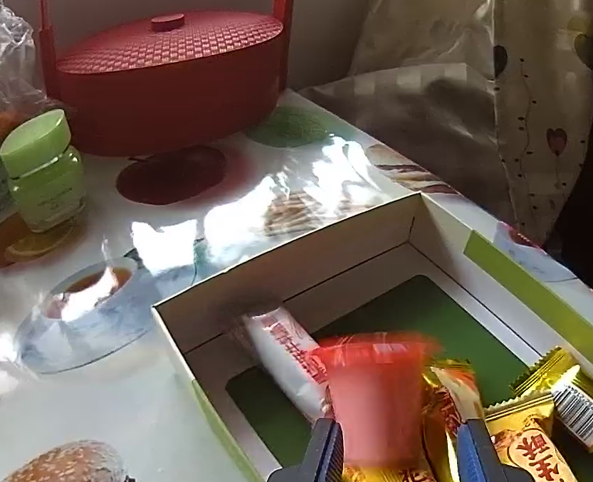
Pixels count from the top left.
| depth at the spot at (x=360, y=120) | 57.2 cm |
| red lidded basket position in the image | (x=171, y=79) |
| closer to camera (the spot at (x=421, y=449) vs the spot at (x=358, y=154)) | the spot at (x=421, y=449) |
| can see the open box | yes |
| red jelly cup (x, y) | (x=378, y=399) |
